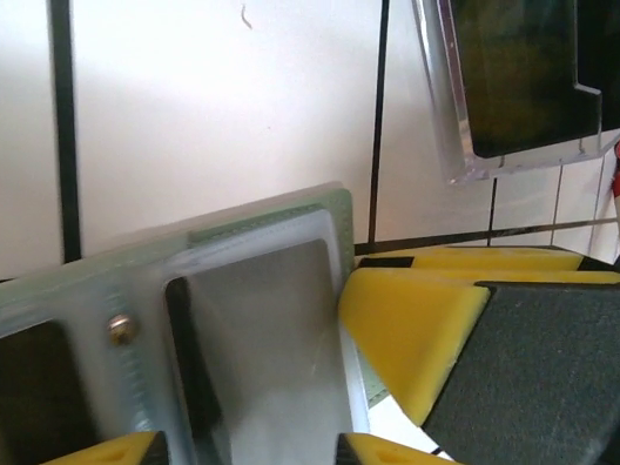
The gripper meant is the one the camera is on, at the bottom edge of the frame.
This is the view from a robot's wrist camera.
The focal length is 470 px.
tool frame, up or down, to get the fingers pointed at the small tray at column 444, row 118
Move up.
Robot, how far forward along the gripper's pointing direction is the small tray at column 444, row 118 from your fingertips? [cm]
That'd be 11.3 cm.
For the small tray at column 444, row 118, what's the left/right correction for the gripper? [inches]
Estimate: 2.8 in right.
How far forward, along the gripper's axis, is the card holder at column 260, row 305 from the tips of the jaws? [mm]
About 37 mm, forward only.
